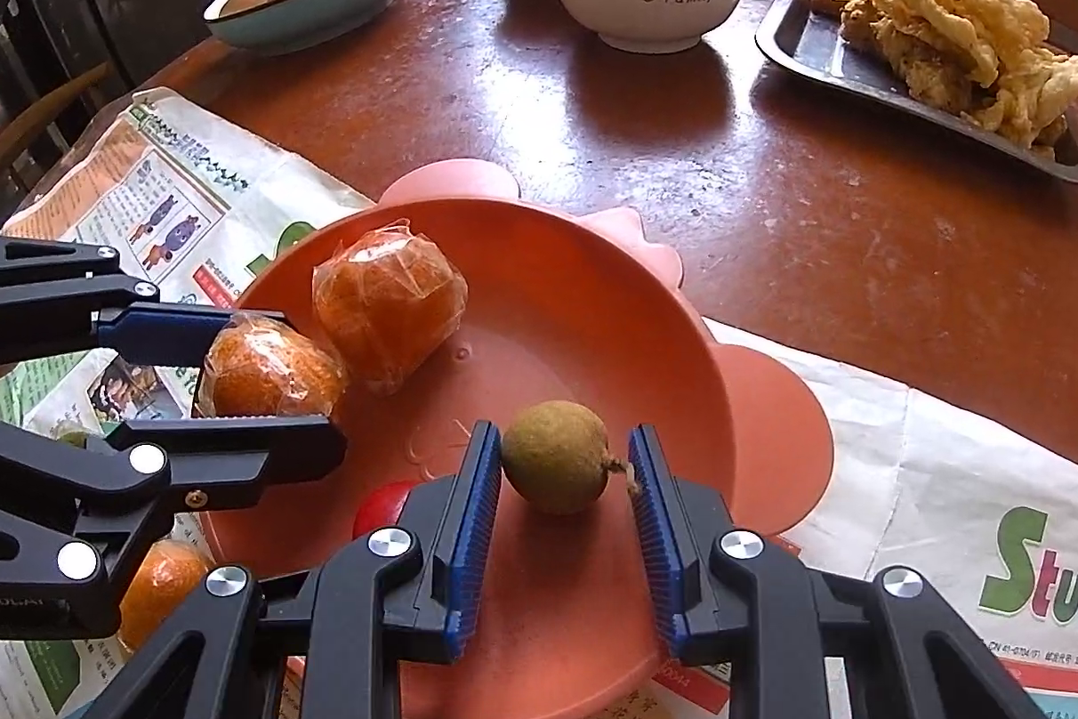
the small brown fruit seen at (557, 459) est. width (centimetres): 2.6
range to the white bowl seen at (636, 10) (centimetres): 23.7
